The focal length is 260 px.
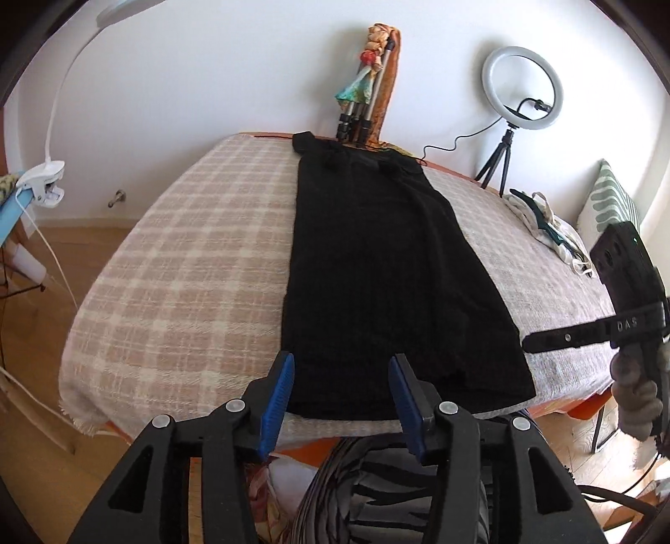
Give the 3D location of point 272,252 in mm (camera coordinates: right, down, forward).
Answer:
(-60, -33, 230)

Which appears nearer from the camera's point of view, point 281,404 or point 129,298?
point 281,404

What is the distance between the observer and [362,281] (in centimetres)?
21.6

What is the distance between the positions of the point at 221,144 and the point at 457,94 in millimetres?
588

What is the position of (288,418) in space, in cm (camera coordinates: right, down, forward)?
(-2.9, 7.7, 13.8)

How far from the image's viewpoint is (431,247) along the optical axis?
0.878 feet

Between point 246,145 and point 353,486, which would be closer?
point 353,486

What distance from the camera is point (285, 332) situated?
0.169 meters

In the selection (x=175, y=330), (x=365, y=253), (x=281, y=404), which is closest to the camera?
(x=281, y=404)

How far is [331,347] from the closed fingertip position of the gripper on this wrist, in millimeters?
38

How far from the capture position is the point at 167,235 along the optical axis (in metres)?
0.225

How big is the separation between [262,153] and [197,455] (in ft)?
1.536

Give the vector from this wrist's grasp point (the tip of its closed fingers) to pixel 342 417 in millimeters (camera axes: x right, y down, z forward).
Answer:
(3, 42, 11)

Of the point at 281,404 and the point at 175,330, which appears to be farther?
the point at 175,330

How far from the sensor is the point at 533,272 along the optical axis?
32.6 centimetres

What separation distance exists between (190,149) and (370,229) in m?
0.612

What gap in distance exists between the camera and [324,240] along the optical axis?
24.5cm

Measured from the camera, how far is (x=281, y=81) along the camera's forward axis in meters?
0.460

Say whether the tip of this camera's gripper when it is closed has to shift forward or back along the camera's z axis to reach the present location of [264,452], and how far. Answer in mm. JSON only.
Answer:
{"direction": "back", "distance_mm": 69}

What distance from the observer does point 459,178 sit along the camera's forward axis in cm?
57.8

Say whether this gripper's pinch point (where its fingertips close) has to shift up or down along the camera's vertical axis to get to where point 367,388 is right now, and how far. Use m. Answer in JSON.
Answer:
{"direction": "down", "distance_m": 0.028}

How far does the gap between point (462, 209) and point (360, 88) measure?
345mm

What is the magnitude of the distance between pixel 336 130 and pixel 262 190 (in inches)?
13.09

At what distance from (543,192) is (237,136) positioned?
3.190 feet

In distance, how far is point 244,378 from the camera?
0.149 meters

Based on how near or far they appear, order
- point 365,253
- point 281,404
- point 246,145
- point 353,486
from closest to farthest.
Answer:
point 281,404
point 353,486
point 365,253
point 246,145

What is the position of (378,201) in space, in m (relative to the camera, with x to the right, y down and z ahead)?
(0.054, -0.115, 0.326)
